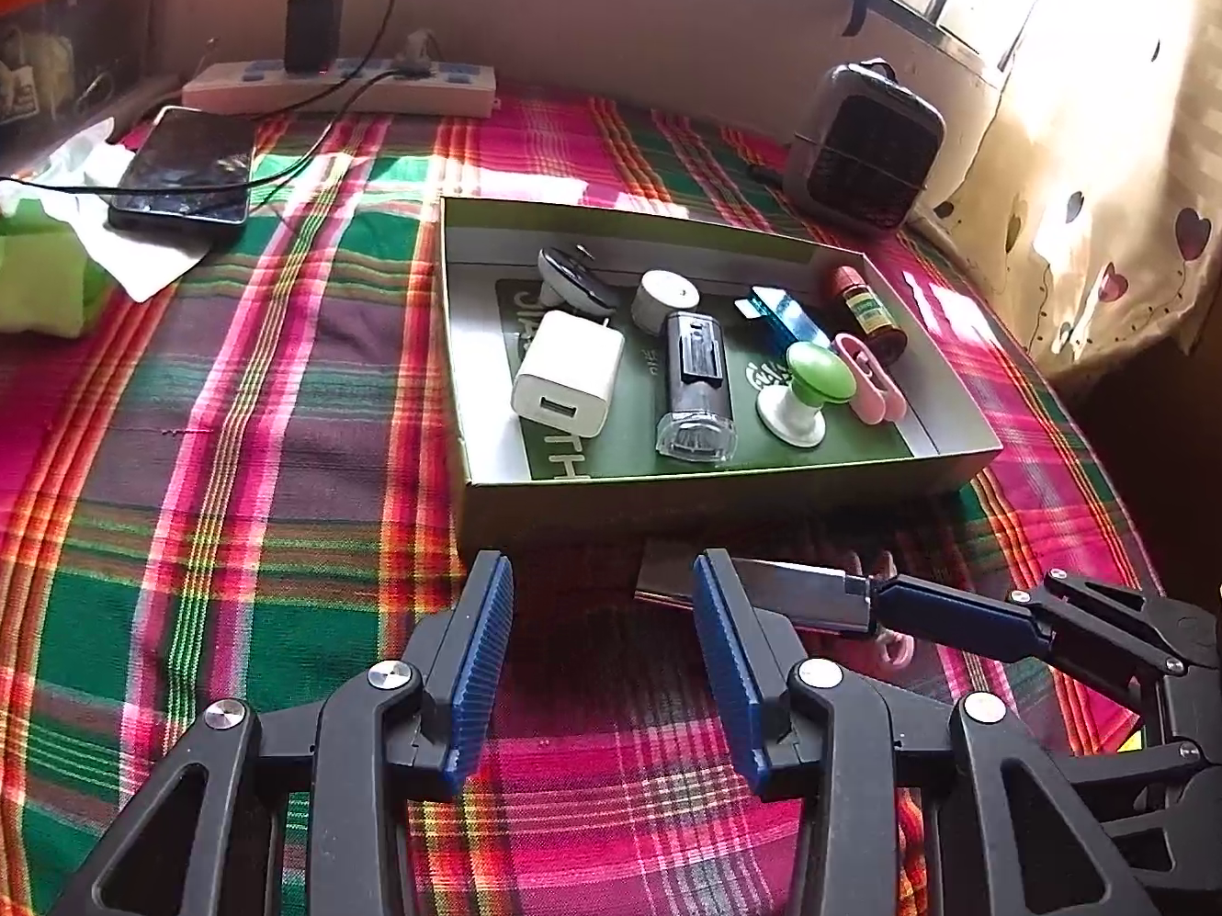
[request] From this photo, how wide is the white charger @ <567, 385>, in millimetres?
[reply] about 32 millimetres
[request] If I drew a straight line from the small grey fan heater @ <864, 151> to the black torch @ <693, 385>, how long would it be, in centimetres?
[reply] about 31.4 centimetres
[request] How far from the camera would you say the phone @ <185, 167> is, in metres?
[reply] about 0.222 metres
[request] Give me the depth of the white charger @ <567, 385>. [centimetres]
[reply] about 18.7 centimetres
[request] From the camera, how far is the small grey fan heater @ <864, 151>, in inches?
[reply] about 14.7 inches
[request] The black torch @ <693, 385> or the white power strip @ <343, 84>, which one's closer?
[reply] the black torch
